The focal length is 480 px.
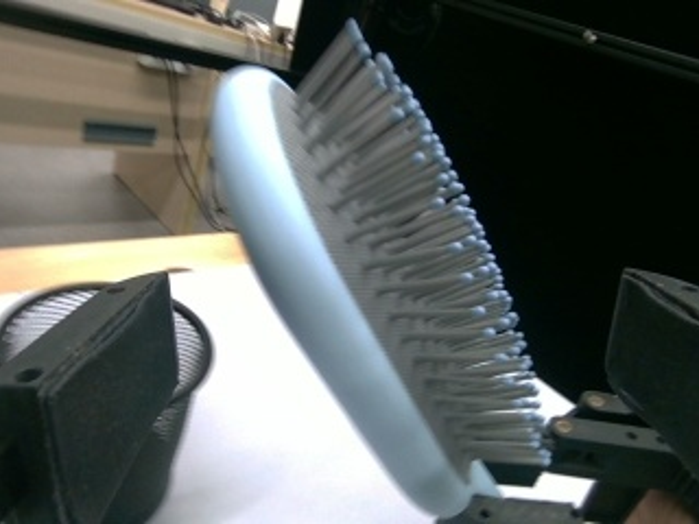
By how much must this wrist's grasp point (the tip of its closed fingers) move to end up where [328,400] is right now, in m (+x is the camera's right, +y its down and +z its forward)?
(-0.024, 0.099, 0.252)

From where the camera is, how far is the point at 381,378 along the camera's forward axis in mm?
77

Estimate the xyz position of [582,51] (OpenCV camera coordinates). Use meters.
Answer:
(0.521, -0.473, 1.066)

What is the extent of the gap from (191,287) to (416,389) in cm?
38.3

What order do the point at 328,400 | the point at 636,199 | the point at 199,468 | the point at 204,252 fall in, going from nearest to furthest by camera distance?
the point at 199,468 → the point at 328,400 → the point at 204,252 → the point at 636,199

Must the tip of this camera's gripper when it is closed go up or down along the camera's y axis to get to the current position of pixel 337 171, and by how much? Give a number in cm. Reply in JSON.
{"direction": "up", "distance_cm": 2.3}

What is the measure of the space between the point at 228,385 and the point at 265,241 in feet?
0.974

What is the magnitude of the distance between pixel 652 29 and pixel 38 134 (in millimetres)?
1489

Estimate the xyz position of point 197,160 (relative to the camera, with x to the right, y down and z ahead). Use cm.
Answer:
(-51.1, -34.2, 158.2)

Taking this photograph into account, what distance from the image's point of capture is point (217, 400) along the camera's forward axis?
0.327 metres

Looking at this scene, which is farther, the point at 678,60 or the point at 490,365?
the point at 678,60

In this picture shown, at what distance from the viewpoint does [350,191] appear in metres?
0.082

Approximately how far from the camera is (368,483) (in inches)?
12.21

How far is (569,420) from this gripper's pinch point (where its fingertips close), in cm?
10.7

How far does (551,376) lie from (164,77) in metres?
1.343

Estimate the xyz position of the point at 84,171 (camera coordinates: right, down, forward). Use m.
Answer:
(-1.089, -0.372, 1.915)

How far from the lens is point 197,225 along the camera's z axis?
68.03 inches

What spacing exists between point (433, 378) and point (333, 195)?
3.9 centimetres

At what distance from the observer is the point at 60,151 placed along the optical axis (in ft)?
6.532

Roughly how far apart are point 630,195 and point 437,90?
595mm

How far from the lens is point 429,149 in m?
0.084

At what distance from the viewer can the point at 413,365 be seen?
0.279ft

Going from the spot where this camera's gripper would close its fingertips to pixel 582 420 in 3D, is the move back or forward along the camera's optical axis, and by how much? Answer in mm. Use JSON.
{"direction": "forward", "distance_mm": 60}

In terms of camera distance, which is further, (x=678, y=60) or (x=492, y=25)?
(x=492, y=25)

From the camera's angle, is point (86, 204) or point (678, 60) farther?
point (86, 204)

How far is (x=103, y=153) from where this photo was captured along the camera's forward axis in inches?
83.12

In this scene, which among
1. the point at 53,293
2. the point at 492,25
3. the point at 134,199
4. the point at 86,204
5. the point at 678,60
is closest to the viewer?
the point at 53,293
